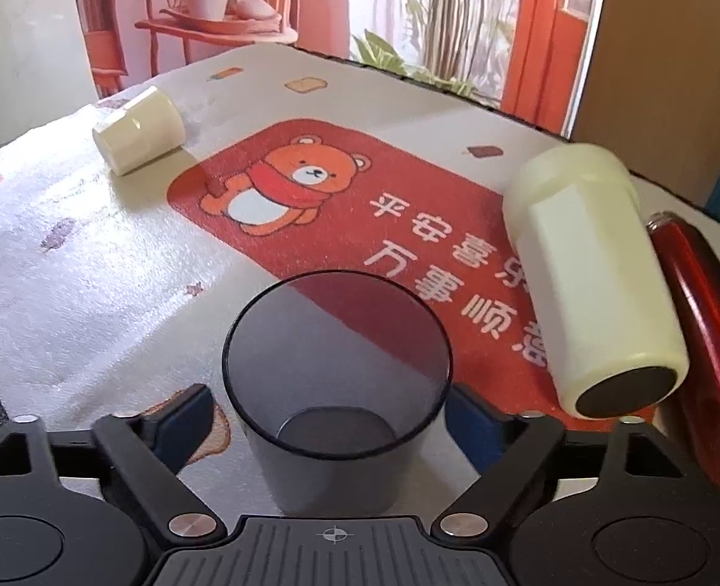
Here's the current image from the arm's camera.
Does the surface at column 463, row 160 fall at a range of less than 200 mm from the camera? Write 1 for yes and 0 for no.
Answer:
0
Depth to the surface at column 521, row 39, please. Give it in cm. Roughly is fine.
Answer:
57 cm
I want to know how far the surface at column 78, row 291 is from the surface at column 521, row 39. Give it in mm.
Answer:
637 mm
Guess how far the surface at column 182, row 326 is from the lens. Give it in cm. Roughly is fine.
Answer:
25 cm
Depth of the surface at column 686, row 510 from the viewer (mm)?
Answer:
53 mm
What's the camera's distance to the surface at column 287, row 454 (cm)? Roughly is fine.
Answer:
11 cm
